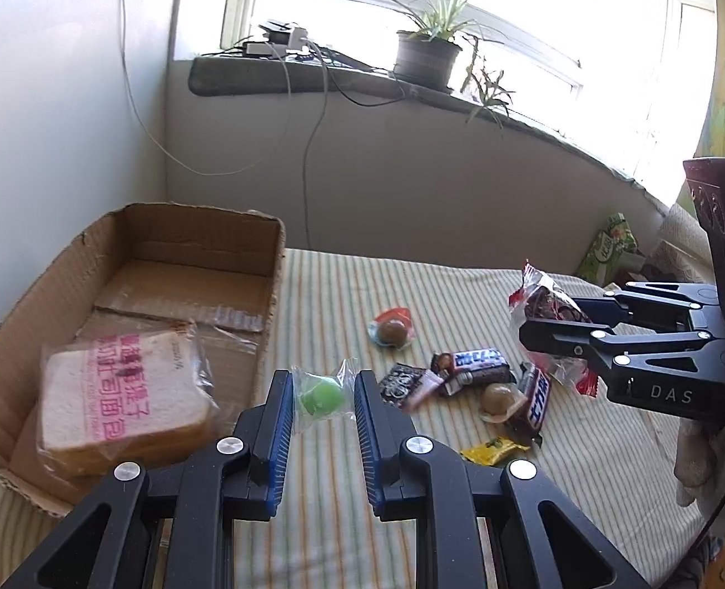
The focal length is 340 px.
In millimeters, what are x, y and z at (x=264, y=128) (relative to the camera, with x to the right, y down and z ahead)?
(-177, -313, 570)

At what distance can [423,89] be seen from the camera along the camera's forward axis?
57.3 cm

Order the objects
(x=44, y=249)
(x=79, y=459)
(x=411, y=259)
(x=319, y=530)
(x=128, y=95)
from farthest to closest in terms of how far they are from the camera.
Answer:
(x=411, y=259) → (x=128, y=95) → (x=44, y=249) → (x=319, y=530) → (x=79, y=459)

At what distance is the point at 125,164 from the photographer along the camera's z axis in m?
0.403

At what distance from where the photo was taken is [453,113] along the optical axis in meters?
0.610

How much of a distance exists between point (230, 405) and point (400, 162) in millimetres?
590

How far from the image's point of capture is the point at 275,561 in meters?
0.134

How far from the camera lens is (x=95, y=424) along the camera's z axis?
0.125 metres

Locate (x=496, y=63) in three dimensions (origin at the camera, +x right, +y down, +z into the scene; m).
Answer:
(0.636, -1.023, 1.199)

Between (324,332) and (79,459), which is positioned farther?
(324,332)

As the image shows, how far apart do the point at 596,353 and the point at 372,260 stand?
10.94 inches

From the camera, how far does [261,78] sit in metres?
0.512

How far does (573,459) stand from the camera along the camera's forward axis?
0.224 m

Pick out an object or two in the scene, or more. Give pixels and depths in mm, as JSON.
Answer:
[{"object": "green candy", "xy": [321, 397], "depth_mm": 116}, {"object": "cardboard box", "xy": [198, 235], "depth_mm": 285}, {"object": "striped cloth", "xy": [331, 563], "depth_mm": 140}]

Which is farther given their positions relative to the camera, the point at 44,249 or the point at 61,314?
the point at 44,249

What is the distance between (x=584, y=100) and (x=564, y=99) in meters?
0.142

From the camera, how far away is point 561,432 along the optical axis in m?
0.247

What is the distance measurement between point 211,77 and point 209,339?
524 mm
